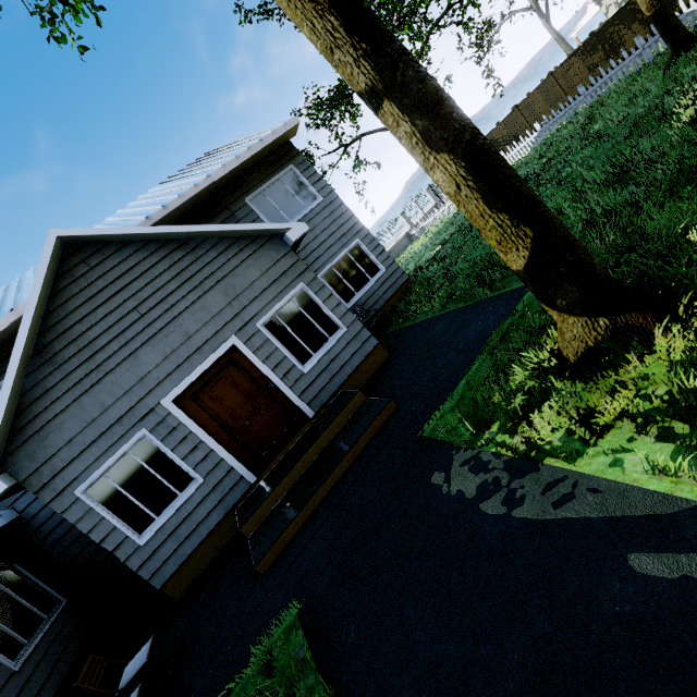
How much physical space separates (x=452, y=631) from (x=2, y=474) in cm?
657

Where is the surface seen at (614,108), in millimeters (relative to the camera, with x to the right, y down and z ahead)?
(7903, -7127, 10344)

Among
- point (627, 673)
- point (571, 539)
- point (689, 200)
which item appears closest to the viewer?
point (627, 673)

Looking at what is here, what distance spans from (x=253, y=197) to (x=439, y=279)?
600cm

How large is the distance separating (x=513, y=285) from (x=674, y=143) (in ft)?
9.63

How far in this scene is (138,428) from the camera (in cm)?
600

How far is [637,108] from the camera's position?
8281 millimetres

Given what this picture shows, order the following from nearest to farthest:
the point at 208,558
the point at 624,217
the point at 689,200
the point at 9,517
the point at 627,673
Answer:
the point at 627,673 < the point at 689,200 < the point at 624,217 < the point at 208,558 < the point at 9,517

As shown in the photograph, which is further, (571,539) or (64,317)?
(64,317)

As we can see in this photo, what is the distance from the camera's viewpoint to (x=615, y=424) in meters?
2.58

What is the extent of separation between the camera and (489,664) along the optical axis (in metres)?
2.00

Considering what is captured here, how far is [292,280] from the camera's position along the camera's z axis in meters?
7.26

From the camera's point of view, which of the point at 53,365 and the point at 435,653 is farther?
the point at 53,365

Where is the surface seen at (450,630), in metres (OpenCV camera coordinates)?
(0.67, 1.86, 2.30)

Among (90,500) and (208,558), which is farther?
(208,558)

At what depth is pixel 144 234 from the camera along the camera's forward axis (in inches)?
244

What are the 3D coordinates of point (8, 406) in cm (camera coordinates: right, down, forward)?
(-513, 88, 525)

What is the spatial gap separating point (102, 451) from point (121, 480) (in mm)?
586

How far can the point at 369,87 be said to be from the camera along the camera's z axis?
2.80 m

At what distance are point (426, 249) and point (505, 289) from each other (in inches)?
437

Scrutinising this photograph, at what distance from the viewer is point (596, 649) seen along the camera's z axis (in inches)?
68.4

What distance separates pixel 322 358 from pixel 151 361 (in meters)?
3.16

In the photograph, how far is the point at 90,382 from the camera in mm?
5848
